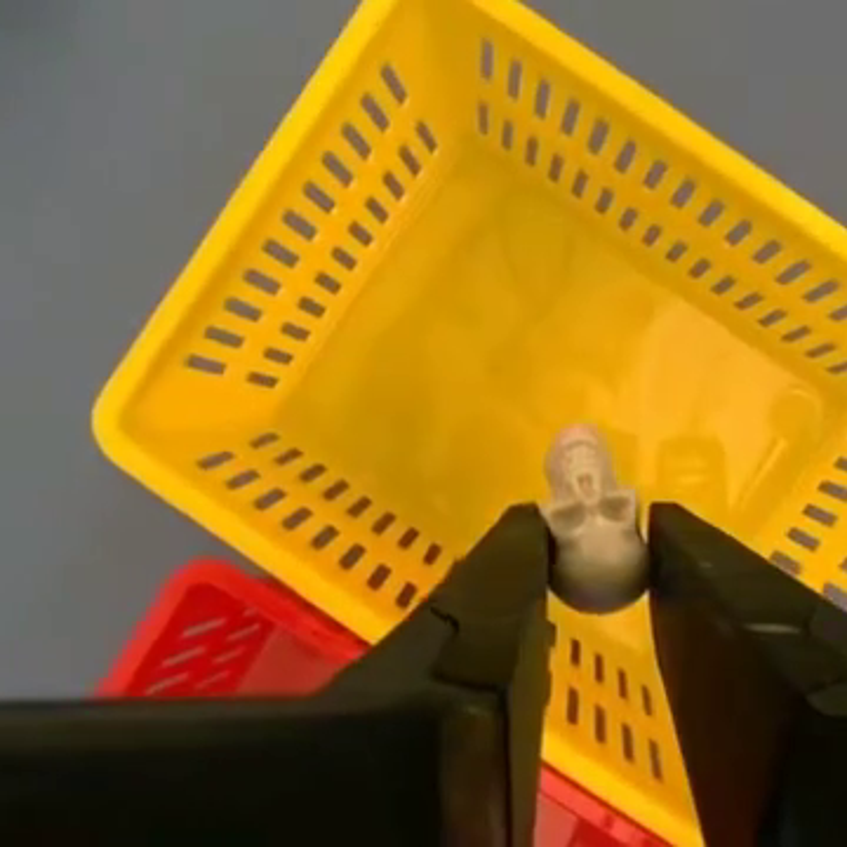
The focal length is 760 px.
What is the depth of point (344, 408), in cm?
19.8
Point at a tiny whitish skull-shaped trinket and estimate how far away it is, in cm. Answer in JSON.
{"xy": [594, 530], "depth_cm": 10.0}
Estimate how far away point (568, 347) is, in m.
0.199
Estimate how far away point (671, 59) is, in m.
0.205
